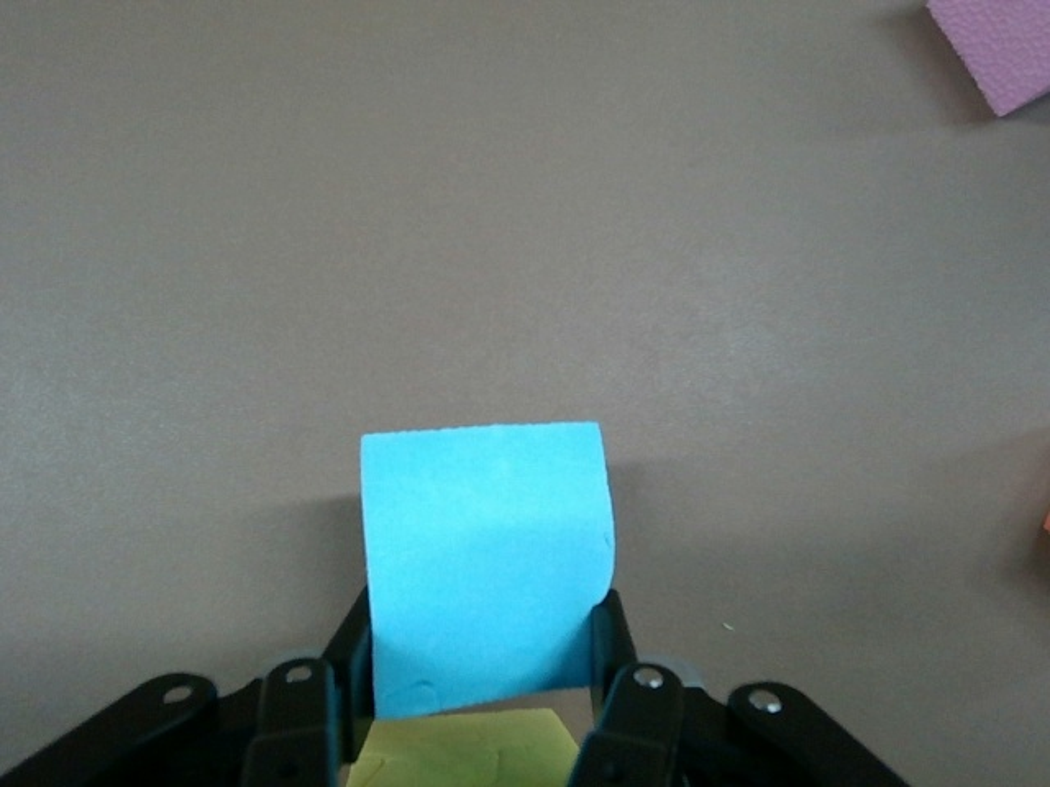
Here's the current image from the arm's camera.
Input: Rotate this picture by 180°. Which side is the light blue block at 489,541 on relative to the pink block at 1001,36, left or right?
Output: right
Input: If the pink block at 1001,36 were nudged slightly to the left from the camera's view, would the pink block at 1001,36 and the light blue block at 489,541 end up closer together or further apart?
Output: closer together
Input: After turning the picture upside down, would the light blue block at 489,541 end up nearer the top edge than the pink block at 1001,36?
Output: yes
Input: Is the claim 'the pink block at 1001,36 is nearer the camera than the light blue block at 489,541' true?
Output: no
